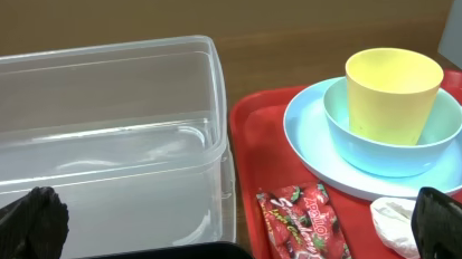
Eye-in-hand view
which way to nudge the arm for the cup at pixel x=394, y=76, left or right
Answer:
right
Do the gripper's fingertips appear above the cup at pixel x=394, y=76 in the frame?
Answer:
no
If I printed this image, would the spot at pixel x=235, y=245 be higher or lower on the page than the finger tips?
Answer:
lower
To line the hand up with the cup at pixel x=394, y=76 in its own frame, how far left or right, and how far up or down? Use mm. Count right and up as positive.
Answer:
[138, -69]
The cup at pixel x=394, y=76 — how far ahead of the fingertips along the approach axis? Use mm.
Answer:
221
